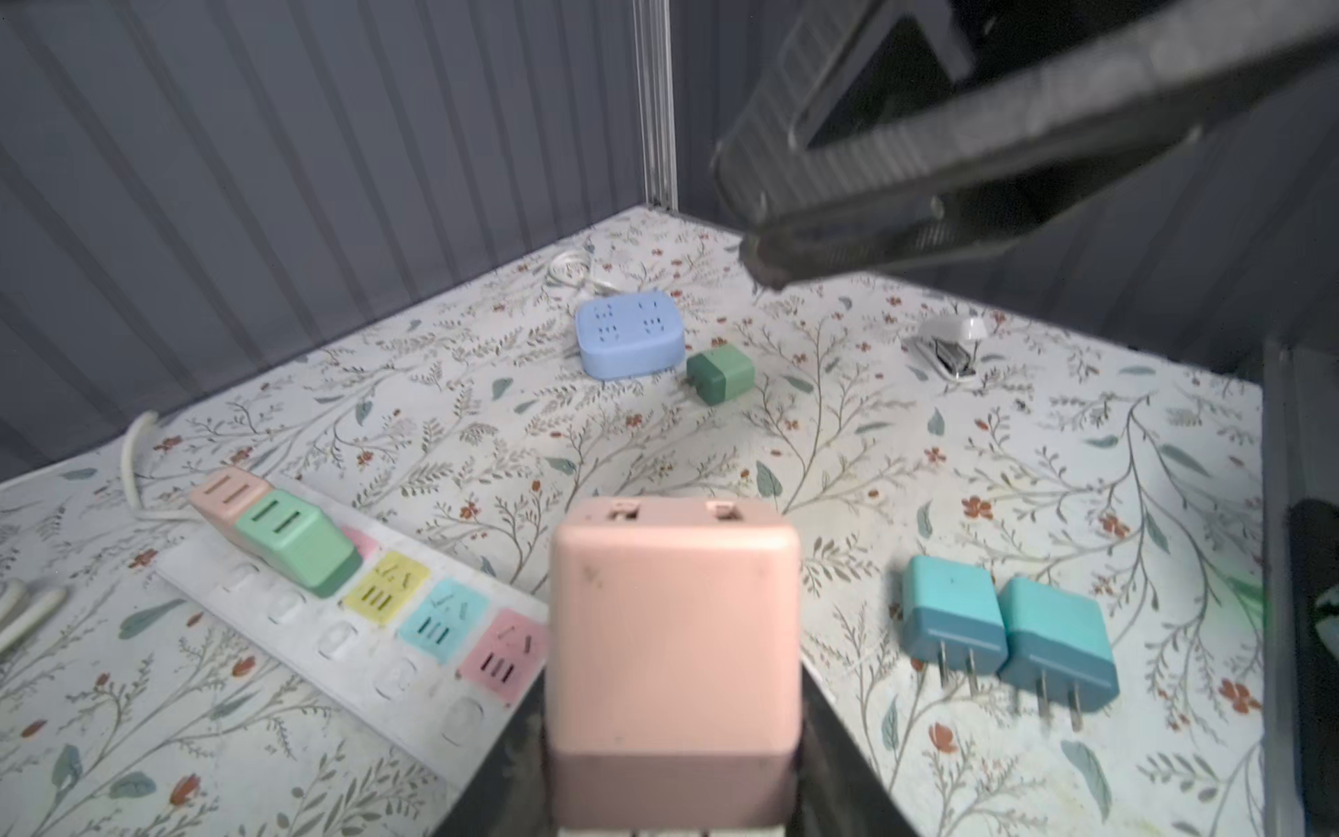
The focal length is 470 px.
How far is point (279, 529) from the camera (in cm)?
23.1
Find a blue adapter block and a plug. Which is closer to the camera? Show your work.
Blue adapter block: pixel (630, 326), depth ≈ 43.1 cm
Plug: pixel (1062, 664), depth ≈ 21.6 cm
Compare the depths: 21.6 < 43.1
Closer: plug
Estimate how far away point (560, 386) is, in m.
0.426
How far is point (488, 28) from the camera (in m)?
0.527
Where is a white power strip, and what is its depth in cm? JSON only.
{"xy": [434, 687], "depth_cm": 21.9}
